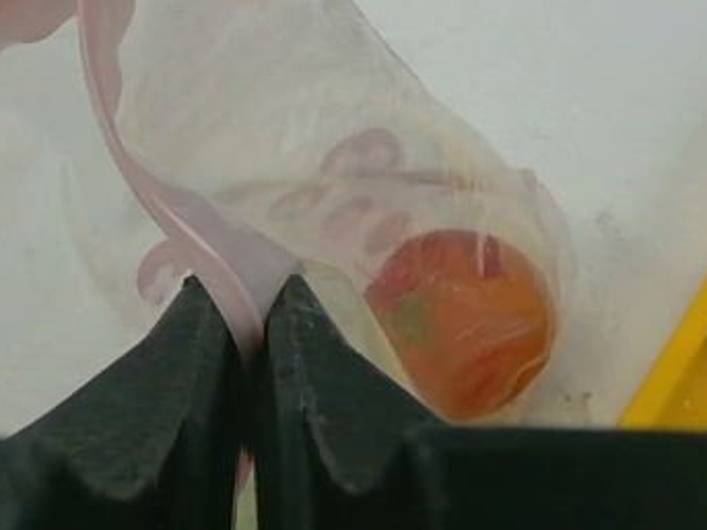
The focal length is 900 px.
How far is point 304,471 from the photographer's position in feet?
0.26

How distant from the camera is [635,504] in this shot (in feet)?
0.11

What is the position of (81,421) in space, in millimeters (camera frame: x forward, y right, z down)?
(82, -25, 14)

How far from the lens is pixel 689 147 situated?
493 mm

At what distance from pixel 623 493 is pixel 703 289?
39.1 cm

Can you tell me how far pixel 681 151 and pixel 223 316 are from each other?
1.394 ft

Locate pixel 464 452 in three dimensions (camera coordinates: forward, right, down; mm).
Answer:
(37, 4, 7)

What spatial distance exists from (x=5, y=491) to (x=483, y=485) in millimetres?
19

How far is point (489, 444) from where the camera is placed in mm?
37

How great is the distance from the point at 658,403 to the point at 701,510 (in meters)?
0.37

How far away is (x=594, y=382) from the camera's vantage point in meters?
0.45

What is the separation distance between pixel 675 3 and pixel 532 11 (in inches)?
3.16

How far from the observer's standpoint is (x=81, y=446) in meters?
0.07

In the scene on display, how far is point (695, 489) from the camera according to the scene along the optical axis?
0.03 metres

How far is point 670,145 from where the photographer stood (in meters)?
0.49

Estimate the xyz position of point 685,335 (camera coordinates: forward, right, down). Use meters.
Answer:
(0.393, 0.137, 0.028)

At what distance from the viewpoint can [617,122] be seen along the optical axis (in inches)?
19.77
